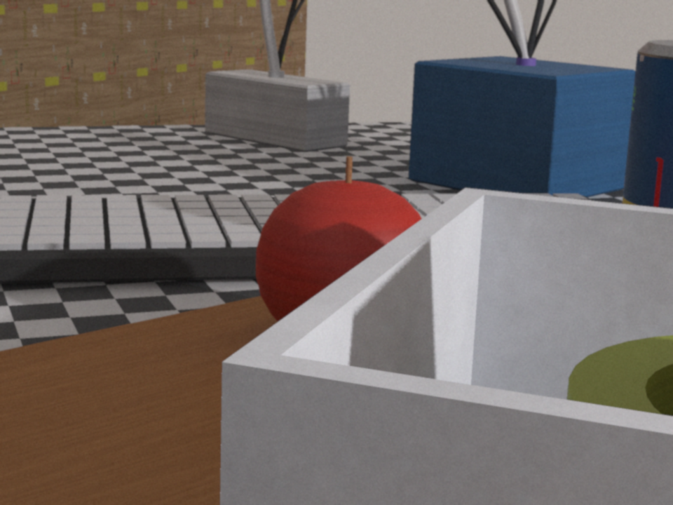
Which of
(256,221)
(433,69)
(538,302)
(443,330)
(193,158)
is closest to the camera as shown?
(443,330)

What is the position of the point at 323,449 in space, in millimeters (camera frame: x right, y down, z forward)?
(-2, 37, 223)

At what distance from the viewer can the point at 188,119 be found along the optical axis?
4998 mm

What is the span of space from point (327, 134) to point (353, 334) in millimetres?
692

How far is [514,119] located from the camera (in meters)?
0.771

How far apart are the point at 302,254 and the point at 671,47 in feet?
0.563

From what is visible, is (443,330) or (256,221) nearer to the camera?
(443,330)

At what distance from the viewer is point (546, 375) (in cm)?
40.6

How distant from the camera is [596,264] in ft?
1.285

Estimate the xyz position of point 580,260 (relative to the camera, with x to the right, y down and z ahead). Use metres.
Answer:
(0.082, 0.003, 0.393)

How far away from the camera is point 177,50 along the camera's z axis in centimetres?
485.7

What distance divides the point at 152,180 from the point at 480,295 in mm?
440

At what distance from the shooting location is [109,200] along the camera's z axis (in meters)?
0.645

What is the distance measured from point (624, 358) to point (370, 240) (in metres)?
0.142

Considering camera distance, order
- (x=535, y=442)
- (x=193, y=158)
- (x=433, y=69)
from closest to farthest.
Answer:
(x=535, y=442) < (x=433, y=69) < (x=193, y=158)

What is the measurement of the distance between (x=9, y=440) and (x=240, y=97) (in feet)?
2.110

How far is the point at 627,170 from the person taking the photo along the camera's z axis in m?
0.499

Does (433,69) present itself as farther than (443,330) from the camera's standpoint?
Yes

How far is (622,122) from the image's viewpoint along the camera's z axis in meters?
0.817

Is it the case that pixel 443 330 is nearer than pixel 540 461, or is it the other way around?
pixel 540 461

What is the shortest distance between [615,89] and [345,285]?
565 mm

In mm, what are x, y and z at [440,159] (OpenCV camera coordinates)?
(73, -65, 818)

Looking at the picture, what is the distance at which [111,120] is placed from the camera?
4560 millimetres
